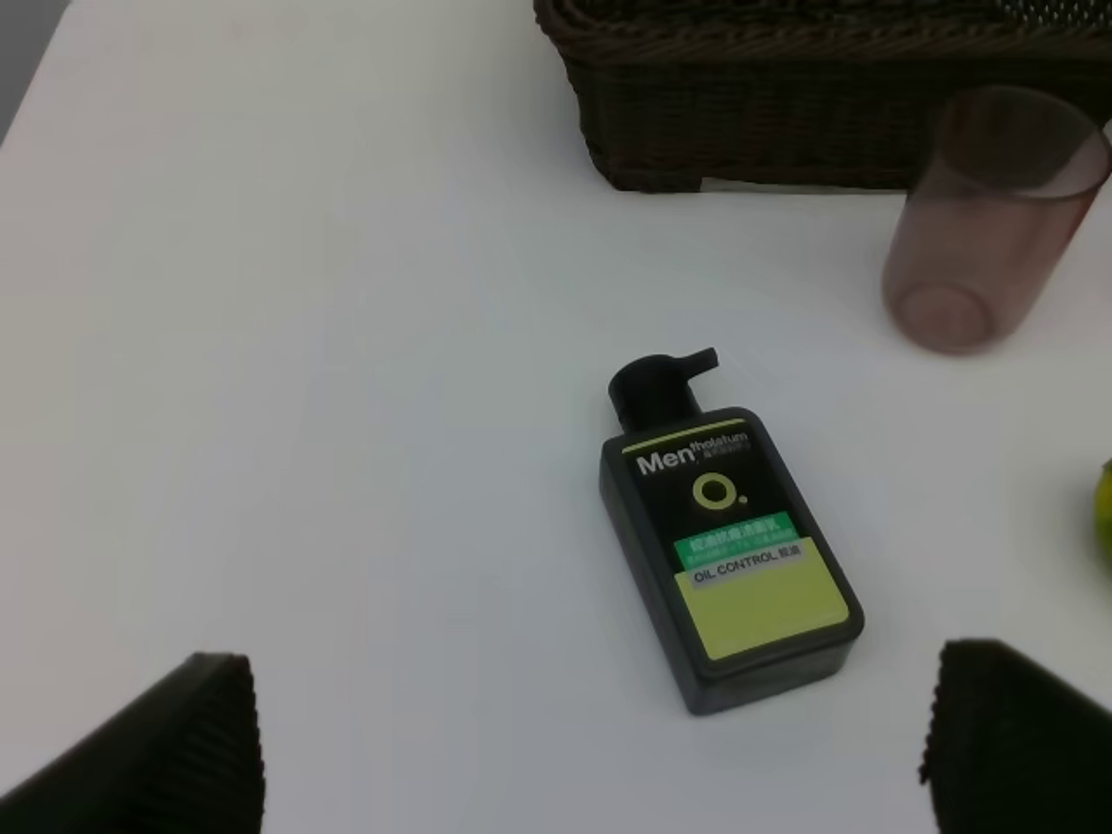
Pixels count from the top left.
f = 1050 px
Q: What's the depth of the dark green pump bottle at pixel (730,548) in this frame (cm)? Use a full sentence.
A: The range from the camera to the dark green pump bottle at pixel (730,548) is 37.9 centimeters.
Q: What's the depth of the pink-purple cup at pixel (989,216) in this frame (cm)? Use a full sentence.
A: The range from the camera to the pink-purple cup at pixel (989,216) is 40.4 centimeters.
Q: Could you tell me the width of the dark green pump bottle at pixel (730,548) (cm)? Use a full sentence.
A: The width of the dark green pump bottle at pixel (730,548) is 6.7 centimeters.
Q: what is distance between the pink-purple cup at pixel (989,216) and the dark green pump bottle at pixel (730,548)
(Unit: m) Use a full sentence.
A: In the real scene, the pink-purple cup at pixel (989,216) and the dark green pump bottle at pixel (730,548) are separated by 0.162 meters, point to point.
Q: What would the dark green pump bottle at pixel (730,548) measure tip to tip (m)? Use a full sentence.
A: A ruler laid along the dark green pump bottle at pixel (730,548) would read about 0.142 meters.
